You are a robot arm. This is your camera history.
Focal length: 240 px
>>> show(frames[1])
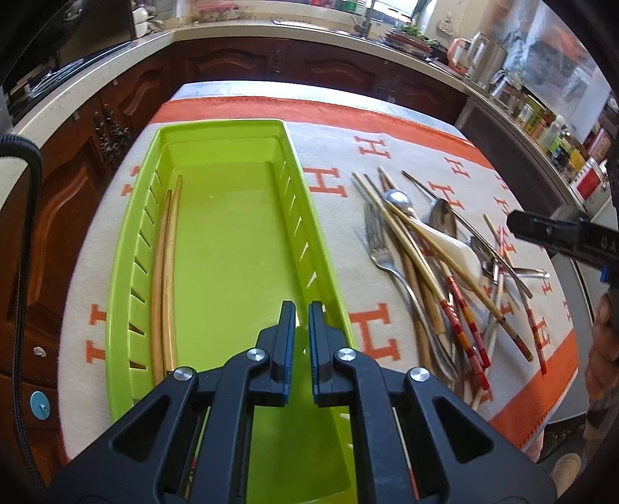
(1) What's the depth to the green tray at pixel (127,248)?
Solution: 4.5 inches
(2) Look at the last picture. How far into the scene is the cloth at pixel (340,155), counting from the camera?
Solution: 10.4 inches
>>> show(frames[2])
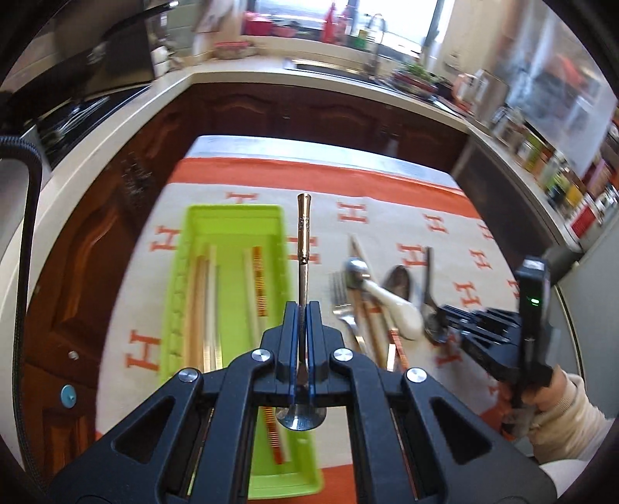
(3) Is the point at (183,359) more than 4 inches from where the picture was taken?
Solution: Yep
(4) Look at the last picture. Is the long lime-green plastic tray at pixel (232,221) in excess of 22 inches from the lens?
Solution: Nope
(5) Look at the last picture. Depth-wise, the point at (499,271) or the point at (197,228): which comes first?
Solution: The point at (197,228)
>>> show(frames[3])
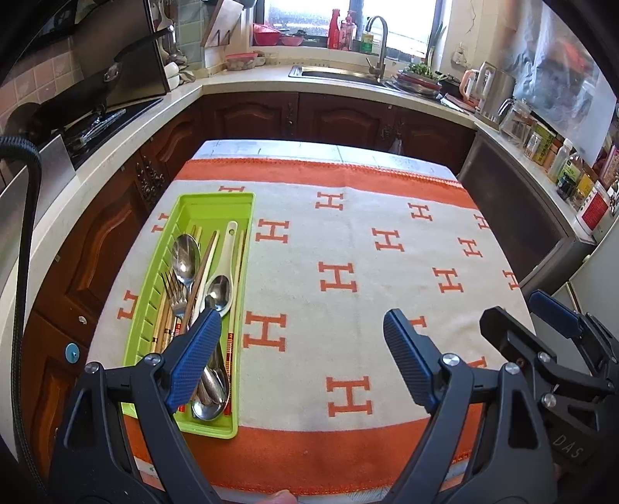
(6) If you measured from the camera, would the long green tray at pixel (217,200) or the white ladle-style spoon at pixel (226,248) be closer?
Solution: The white ladle-style spoon
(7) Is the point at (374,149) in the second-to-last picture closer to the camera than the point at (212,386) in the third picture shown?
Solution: Nope
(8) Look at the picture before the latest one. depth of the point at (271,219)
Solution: 11.6 inches
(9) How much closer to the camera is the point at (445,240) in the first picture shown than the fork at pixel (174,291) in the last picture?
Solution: 2.4 inches
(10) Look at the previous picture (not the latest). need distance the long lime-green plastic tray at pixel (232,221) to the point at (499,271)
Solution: 19.5 inches
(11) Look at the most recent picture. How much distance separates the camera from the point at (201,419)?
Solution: 6.3 inches
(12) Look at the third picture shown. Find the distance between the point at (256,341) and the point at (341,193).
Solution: 11.4 inches
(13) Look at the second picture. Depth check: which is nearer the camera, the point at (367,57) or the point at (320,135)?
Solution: The point at (320,135)
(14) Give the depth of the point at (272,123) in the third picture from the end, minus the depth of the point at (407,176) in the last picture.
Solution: -11.3 inches
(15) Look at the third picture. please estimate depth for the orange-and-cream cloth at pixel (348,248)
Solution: 13.2 inches
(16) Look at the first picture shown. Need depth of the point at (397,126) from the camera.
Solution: 14.0 inches
